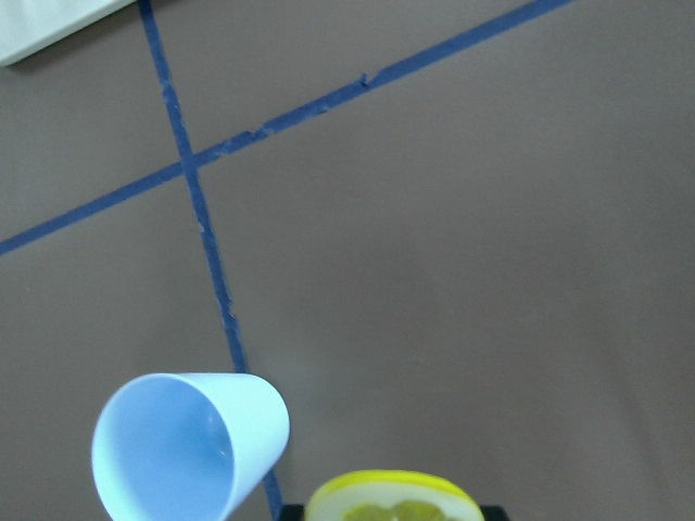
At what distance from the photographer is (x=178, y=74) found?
345mm

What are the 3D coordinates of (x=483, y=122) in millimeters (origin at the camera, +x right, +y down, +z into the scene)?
(76, -77, 284)

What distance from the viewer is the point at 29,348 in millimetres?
360

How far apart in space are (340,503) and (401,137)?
215 millimetres

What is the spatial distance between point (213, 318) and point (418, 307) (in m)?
0.132

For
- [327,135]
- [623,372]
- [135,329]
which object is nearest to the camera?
[623,372]

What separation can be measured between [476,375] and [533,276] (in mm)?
62

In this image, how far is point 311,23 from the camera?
0.320 metres

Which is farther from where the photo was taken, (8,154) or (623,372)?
(8,154)

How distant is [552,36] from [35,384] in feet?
1.329

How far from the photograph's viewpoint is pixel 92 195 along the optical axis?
357 mm

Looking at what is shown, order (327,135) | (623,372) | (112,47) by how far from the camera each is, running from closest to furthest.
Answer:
(623,372) → (327,135) → (112,47)

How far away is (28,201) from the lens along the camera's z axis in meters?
0.373

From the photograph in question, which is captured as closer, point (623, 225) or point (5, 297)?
point (623, 225)

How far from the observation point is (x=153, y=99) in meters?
0.349

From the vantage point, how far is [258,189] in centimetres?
32.0

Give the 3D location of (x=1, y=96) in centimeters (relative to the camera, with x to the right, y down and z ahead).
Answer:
(-27.1, -12.7, 39.0)

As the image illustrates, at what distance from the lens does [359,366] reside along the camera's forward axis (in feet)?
0.957

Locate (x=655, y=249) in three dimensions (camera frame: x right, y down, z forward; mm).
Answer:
(156, -5, 255)

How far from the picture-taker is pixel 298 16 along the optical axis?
0.323 m

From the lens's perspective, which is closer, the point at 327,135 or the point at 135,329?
the point at 327,135

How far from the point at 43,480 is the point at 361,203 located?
0.291m

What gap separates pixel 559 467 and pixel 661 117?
18.8 centimetres
